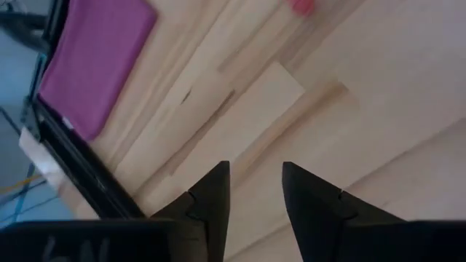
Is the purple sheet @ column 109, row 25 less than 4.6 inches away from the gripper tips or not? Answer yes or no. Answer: No
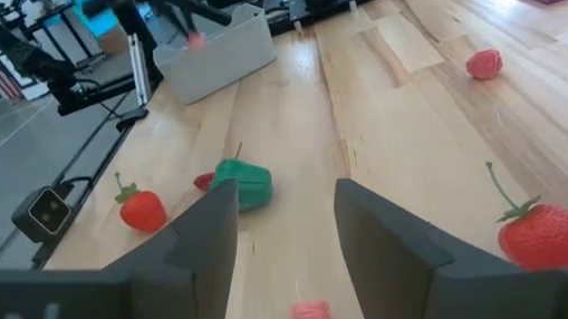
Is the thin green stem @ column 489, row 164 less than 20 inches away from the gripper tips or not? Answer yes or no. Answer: Yes
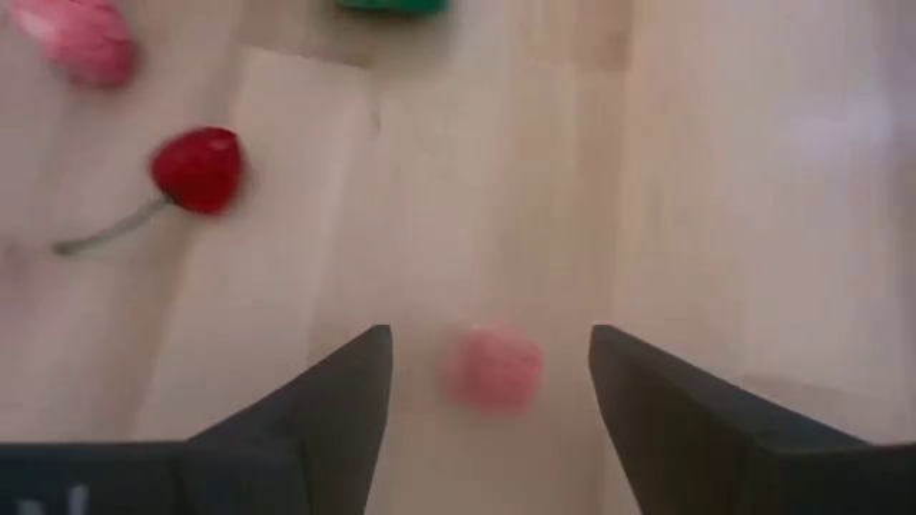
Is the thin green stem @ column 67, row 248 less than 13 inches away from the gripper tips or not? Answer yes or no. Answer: Yes
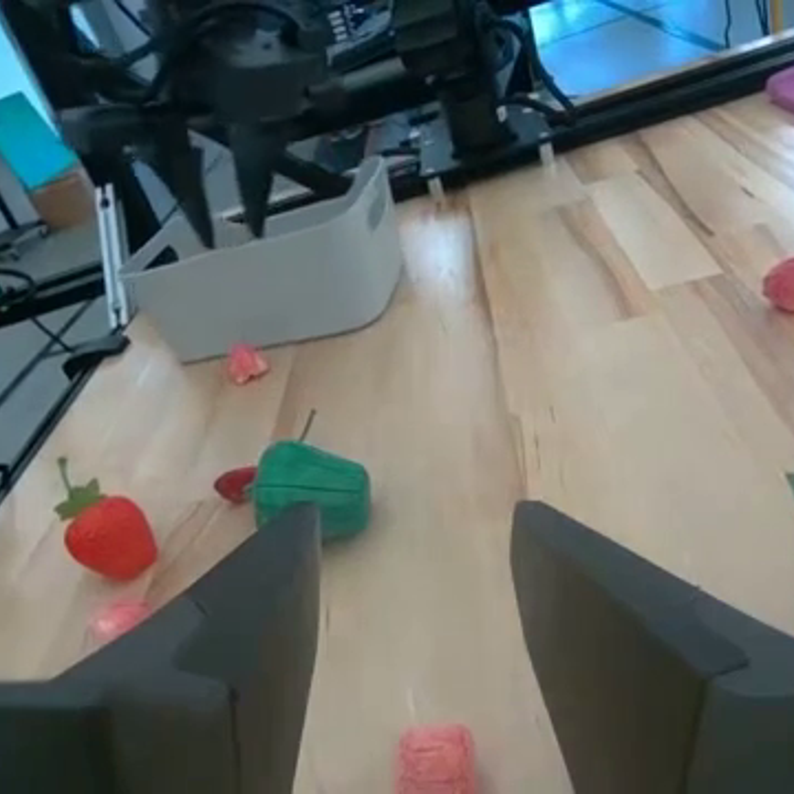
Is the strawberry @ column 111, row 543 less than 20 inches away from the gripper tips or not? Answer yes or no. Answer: Yes
